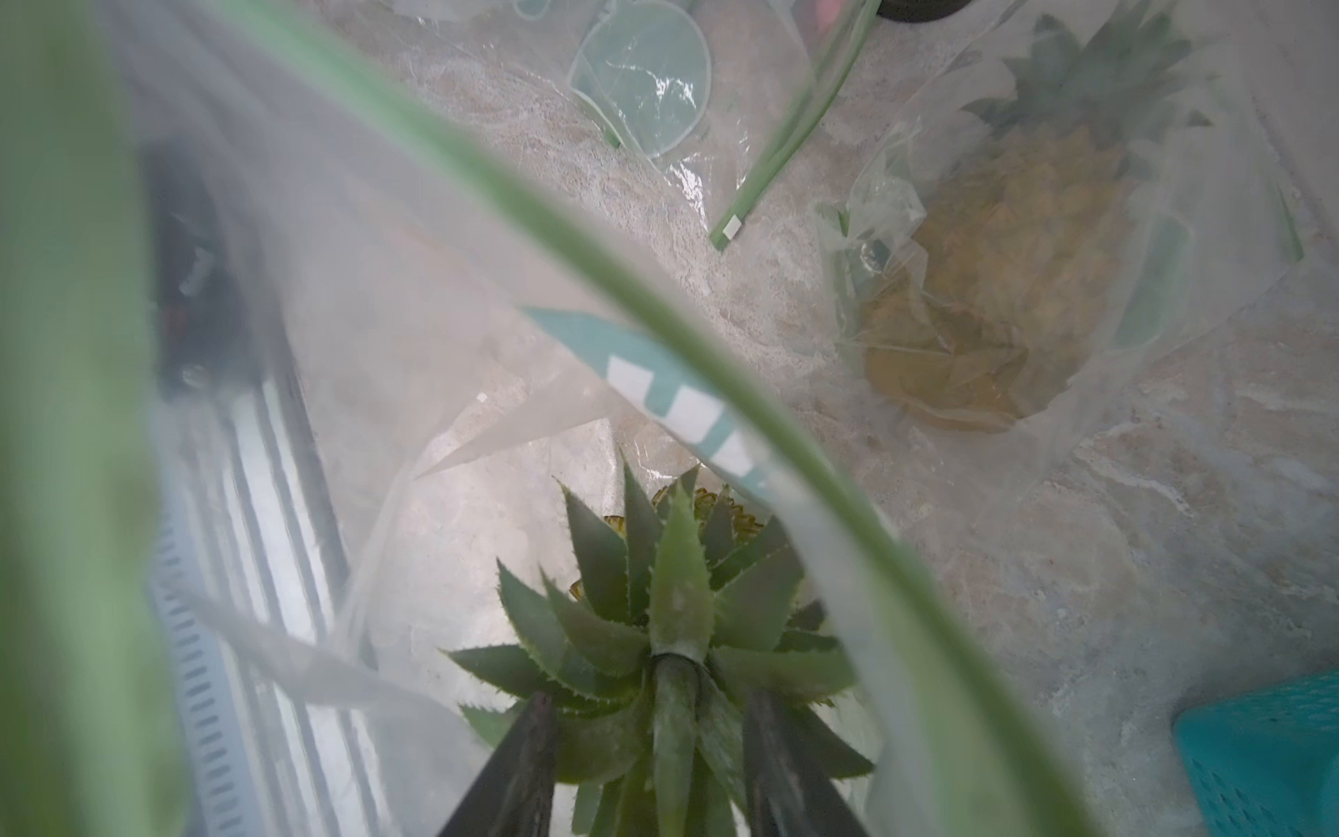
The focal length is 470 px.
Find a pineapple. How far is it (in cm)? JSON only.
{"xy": [978, 344], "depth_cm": 22.3}
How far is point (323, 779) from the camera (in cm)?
32.6
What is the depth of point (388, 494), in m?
0.35
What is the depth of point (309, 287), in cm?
37.1
